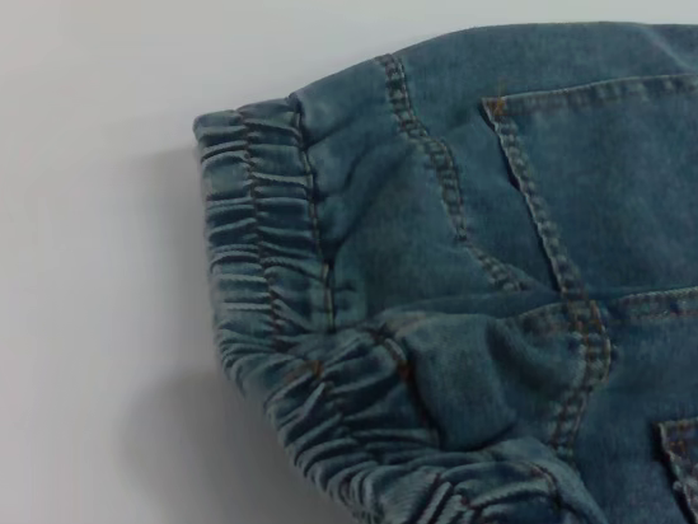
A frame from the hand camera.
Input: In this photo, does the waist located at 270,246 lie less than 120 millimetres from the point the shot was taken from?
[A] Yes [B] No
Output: B
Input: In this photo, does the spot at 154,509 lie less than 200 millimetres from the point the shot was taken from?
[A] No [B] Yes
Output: A
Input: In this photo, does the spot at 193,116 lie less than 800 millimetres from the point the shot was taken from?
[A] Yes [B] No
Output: A
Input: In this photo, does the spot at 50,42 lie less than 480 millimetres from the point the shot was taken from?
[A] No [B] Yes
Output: B
